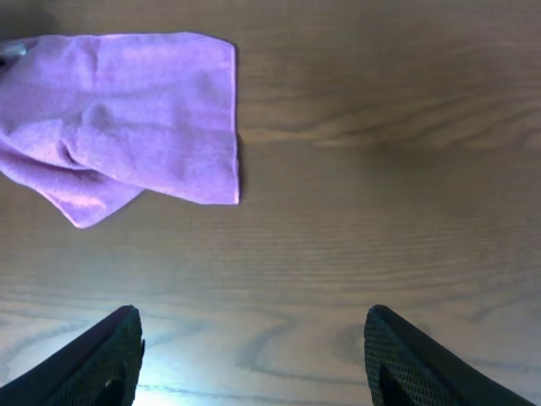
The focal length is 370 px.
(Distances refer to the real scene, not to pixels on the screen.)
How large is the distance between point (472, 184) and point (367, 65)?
6.53 inches

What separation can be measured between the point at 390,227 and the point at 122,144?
10.65 inches

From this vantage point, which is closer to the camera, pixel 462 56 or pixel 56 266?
pixel 56 266

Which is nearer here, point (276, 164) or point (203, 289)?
point (203, 289)

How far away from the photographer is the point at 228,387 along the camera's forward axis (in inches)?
13.31

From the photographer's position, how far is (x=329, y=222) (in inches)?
14.58

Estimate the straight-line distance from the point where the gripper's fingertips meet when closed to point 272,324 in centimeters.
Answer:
26.8

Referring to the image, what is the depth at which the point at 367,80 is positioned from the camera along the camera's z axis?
0.399m

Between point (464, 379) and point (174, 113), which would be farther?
point (174, 113)

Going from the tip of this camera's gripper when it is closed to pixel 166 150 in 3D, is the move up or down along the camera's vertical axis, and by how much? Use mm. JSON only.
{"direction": "up", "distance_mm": 84}

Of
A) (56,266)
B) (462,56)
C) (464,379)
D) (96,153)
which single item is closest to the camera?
(464,379)

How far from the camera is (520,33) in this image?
0.420 metres

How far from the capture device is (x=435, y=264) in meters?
0.370

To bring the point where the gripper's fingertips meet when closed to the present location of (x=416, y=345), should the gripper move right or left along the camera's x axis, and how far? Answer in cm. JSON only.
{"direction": "right", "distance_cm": 3.4}

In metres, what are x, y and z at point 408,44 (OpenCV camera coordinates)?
(0.152, -0.175, 0.410)

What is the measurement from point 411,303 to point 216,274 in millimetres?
191

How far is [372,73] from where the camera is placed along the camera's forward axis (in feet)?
1.315

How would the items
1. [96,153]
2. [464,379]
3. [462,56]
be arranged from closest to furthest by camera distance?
1. [464,379]
2. [96,153]
3. [462,56]

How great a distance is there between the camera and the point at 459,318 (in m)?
0.363

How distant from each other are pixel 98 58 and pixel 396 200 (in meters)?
0.347

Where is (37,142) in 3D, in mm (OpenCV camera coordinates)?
(-211, -55, 317)

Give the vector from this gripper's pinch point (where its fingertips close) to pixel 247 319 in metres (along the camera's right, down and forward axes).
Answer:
(-0.017, 0.077, 0.255)

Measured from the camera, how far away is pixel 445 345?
1.173 ft

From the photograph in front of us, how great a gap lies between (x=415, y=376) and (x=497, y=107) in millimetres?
422

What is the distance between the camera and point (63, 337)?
335mm

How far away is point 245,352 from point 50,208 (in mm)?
240

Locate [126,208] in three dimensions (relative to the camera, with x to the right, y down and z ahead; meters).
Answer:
(-0.145, 0.005, 0.359)
